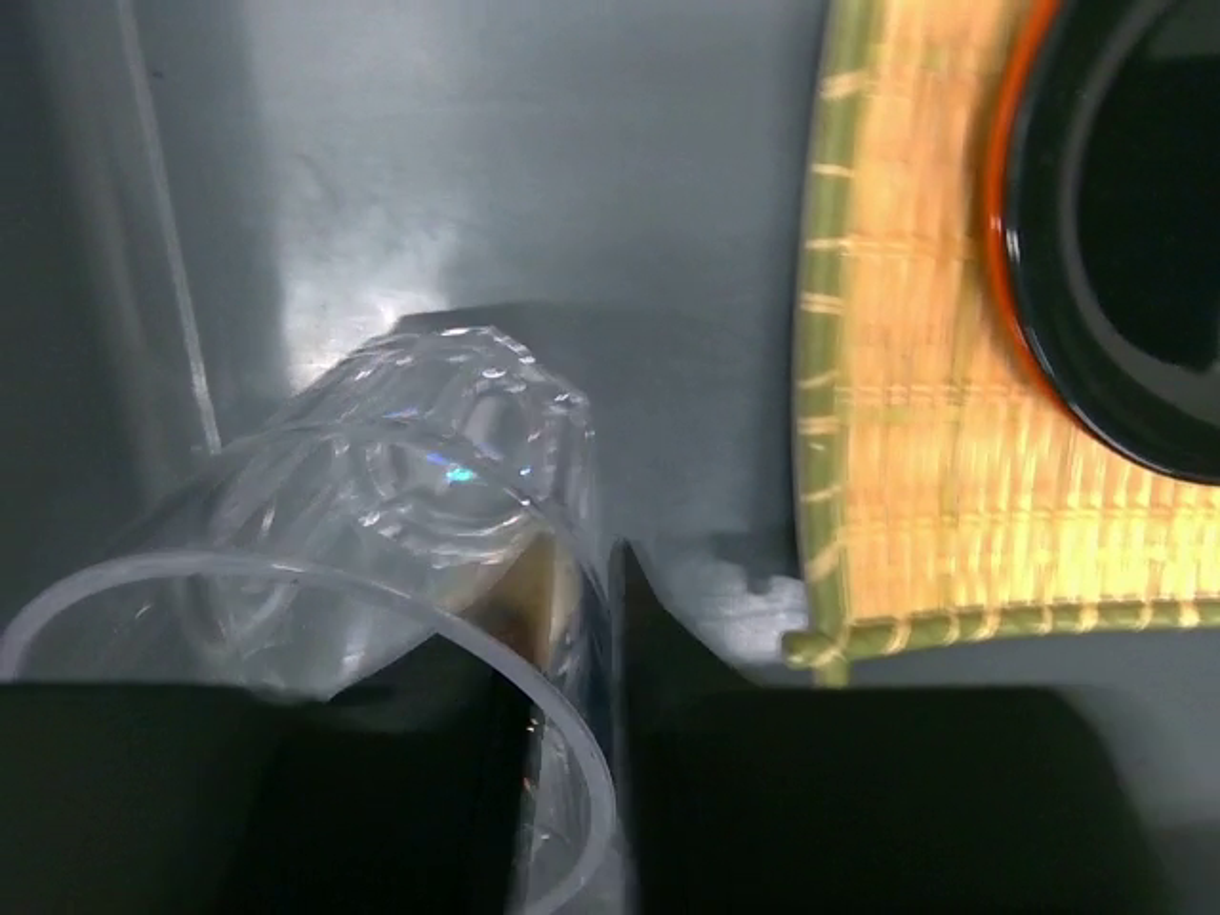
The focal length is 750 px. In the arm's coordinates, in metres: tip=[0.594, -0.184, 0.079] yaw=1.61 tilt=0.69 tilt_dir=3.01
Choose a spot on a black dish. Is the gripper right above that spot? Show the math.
Black dish: pixel (1144, 229)
Where the gripper would land: (561, 488)
Error right in the image ≈ 0.137 m
Error up in the image ≈ 0.067 m
Image right, in the arm's axes = (cos(yaw), sin(yaw)) = (cos(1.61), sin(1.61)) = (-0.039, 0.999)
Image up, in the arm's axes = (-sin(yaw), cos(yaw)) = (-0.999, -0.039)
Move = error right × image right + error up × image up = 0.137 × (-0.039, 0.999) + 0.067 × (-0.999, -0.039) = (-0.072, 0.134) m
New position = tip + move = (0.594, -0.184) + (-0.072, 0.134) = (0.522, -0.050) m
Distance to move = √((-0.072)² + 0.134²) = 0.152 m
Lined up (within 0.02 m)? 0.152 ≥ 0.02, so no
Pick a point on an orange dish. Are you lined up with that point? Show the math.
Orange dish: pixel (994, 212)
Where the gripper would land: (561, 488)
Error right in the image ≈ 0.097 m
Error up in the image ≈ 0.069 m
Image right, in the arm's axes = (cos(yaw), sin(yaw)) = (cos(1.61), sin(1.61)) = (-0.039, 0.999)
Image up, in the arm's axes = (-sin(yaw), cos(yaw)) = (-0.999, -0.039)
Move = error right × image right + error up × image up = 0.097 × (-0.039, 0.999) + 0.069 × (-0.999, -0.039) = (-0.073, 0.094) m
New position = tip + move = (0.594, -0.184) + (-0.073, 0.094) = (0.521, -0.090) m
Distance to move = √((-0.073)² + 0.094²) = 0.119 m
Lined up (within 0.02 m)? 0.119 ≥ 0.02, so no
